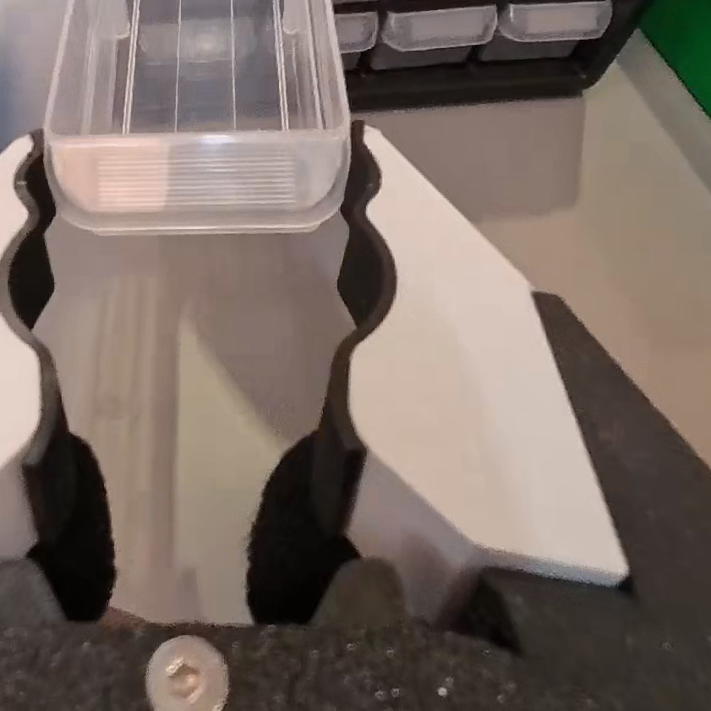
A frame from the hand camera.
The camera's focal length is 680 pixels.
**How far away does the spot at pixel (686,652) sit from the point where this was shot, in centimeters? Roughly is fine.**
about 7 centimeters

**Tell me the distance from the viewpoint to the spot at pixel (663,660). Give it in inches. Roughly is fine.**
about 3 inches

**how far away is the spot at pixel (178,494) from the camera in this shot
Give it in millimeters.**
about 261 millimeters

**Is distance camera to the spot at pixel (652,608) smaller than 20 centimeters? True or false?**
true

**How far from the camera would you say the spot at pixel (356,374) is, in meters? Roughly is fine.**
about 0.08 meters

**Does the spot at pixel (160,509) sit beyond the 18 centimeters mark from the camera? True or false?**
true

